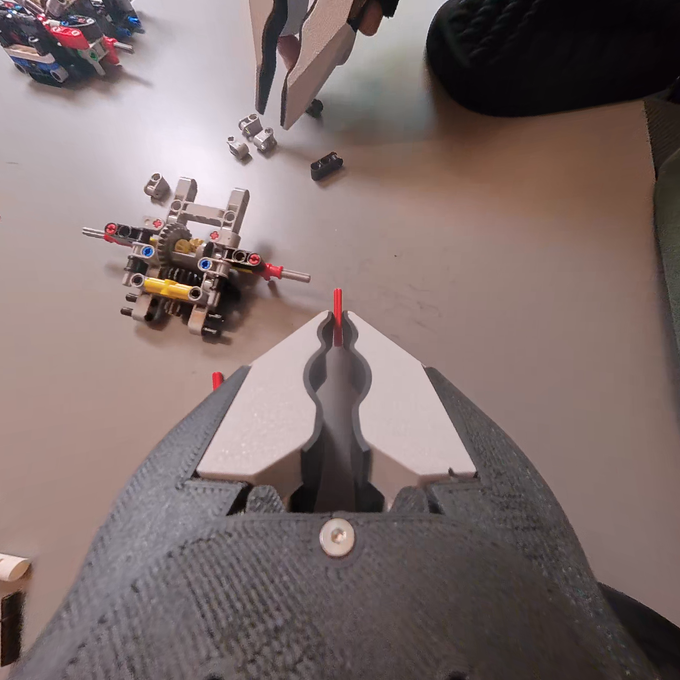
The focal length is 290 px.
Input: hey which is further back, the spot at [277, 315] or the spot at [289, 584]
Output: the spot at [277, 315]
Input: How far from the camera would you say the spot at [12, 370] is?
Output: roughly 15.5 cm
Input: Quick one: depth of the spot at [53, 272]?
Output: roughly 17.5 cm
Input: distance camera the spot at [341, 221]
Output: roughly 18.6 cm
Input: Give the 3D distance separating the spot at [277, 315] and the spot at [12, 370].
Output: roughly 14.5 cm
